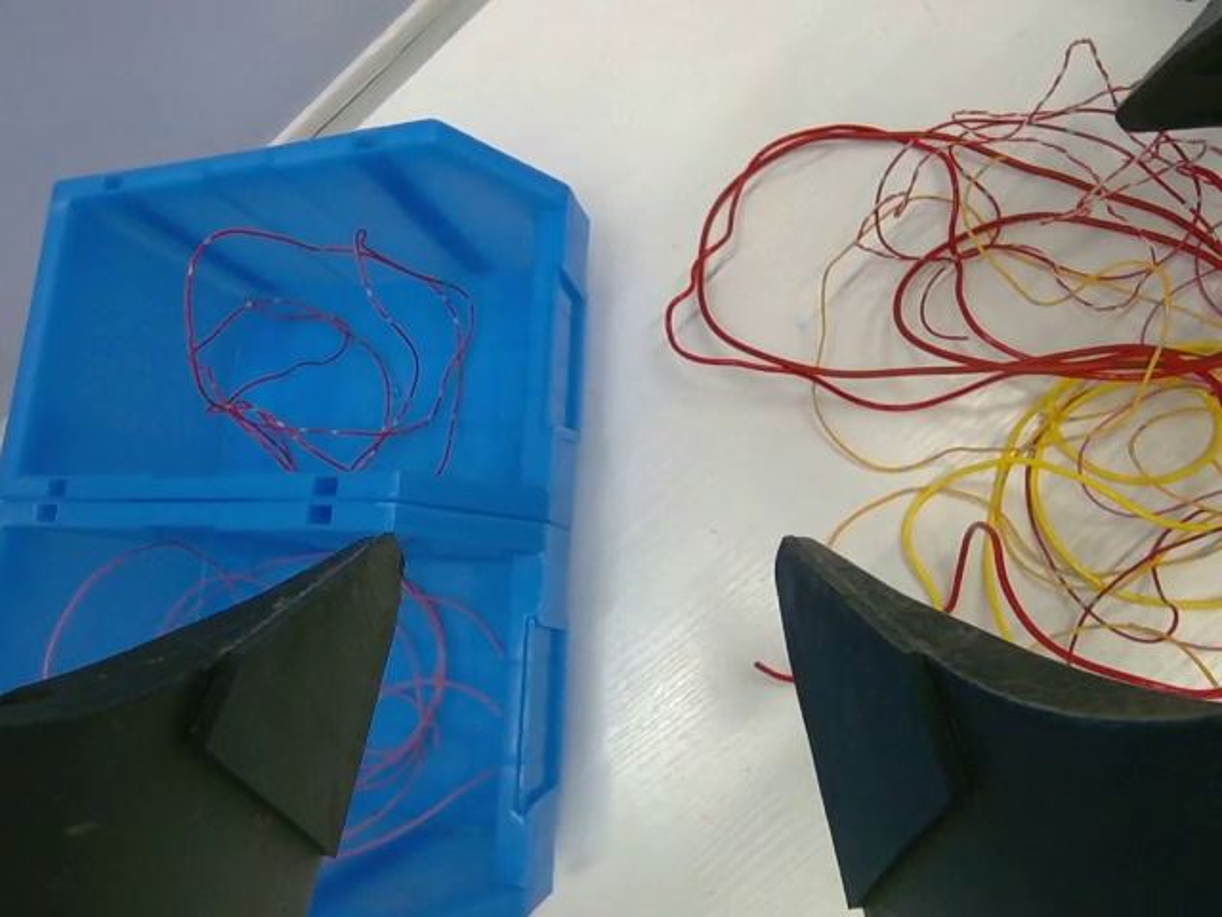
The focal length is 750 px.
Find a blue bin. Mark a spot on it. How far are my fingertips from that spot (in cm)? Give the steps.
Where the fingertips would meet: at (587, 550), depth ≈ 14.9 cm
Blue bin: at (111, 421), depth ≈ 35.9 cm
Forward = object depth - fingertip depth = 35.9 - 14.9 = 21.0 cm
Right of the fingertips ≈ -23.9 cm
Down from the fingertips ≈ -3.9 cm
Straight-line distance = √(forward² + right² + down²) = √(21.0² + (-23.9)² + (-3.9)²) = 32.1 cm
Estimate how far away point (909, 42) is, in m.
0.359
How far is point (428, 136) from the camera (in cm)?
29.2
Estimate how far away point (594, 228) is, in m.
0.389
